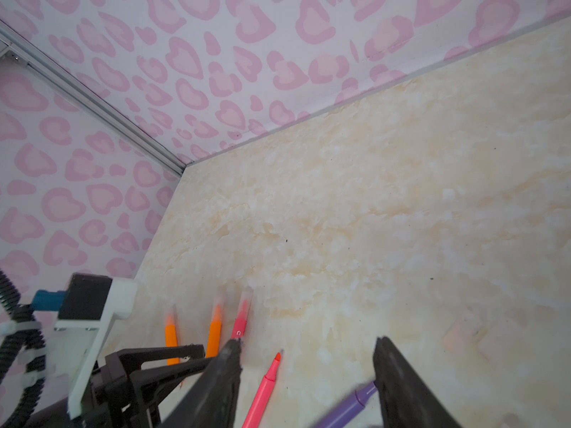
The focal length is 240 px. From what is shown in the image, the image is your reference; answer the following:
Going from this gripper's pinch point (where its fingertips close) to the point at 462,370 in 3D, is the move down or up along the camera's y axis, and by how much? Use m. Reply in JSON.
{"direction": "down", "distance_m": 0.071}

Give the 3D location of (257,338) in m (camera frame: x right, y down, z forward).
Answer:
(-0.035, 0.153, 0.318)

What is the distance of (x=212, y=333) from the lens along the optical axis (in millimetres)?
351

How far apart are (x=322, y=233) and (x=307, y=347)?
5.36 inches

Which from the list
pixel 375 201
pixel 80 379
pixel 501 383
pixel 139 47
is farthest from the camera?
pixel 139 47

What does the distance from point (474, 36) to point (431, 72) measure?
0.251 ft

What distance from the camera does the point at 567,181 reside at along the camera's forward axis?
199 mm

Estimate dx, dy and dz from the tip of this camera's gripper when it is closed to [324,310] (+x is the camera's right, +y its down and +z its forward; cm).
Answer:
(4.1, 5.6, 18.7)

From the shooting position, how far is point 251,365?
30.5 centimetres

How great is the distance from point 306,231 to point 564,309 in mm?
265

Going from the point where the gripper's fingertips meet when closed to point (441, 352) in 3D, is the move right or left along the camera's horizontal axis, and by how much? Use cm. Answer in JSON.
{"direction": "right", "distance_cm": 13.1}

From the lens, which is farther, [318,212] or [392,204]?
[318,212]

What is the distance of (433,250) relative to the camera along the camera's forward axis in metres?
0.240

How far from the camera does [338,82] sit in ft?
1.472

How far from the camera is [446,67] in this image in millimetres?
342

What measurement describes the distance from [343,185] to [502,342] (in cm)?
23.9

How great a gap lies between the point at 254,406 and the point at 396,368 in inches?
10.09

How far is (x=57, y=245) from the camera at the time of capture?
0.567 metres

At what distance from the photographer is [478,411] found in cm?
17.1

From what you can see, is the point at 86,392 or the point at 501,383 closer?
the point at 501,383

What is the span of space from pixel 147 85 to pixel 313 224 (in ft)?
1.628

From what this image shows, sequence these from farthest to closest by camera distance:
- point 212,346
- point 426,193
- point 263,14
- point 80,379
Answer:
point 263,14
point 212,346
point 426,193
point 80,379

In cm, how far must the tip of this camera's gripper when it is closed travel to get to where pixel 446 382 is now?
18.0

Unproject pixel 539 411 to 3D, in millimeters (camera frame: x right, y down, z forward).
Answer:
(180, 131, 153)

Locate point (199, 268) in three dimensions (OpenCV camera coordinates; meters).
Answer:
(-0.158, 0.096, 0.462)

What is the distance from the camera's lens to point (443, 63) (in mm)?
351

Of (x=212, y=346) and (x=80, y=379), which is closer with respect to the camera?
(x=80, y=379)
